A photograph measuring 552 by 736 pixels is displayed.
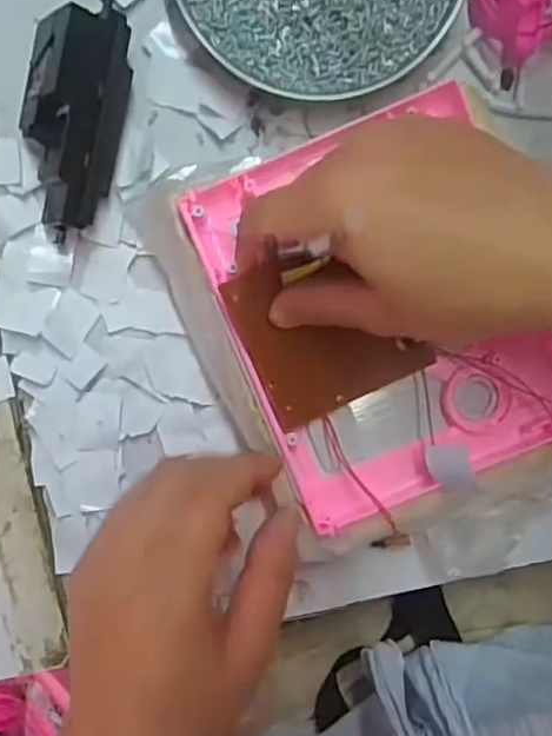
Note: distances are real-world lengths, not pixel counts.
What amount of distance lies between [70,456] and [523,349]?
22.2 cm

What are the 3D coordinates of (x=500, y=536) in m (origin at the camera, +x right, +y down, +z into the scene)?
(0.105, 0.079, 0.319)

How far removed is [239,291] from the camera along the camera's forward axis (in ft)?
0.98

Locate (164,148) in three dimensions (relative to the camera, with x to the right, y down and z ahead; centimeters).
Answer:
(-5.5, -10.5, 35.6)

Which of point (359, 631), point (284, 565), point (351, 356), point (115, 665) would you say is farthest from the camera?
point (359, 631)

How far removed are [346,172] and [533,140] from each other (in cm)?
16.3

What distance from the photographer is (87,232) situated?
351 mm

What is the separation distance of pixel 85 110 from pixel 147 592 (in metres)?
0.22

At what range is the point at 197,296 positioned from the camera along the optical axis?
32.6 cm

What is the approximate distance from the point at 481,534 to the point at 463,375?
0.07 meters

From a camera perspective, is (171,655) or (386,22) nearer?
(171,655)

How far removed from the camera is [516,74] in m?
0.36

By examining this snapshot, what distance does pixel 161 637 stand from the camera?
22.8 centimetres

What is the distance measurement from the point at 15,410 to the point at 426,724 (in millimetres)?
242

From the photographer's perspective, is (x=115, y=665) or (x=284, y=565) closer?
(x=115, y=665)

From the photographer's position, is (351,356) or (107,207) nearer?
(351,356)

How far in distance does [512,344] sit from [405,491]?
0.08m

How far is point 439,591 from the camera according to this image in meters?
0.40

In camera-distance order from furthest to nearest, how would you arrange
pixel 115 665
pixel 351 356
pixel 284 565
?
pixel 351 356 > pixel 284 565 > pixel 115 665

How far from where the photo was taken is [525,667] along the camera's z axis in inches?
14.43

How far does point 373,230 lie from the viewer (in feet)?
0.76

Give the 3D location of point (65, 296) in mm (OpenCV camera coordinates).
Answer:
(-105, -34, 352)

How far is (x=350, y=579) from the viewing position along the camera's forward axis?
34.9 centimetres
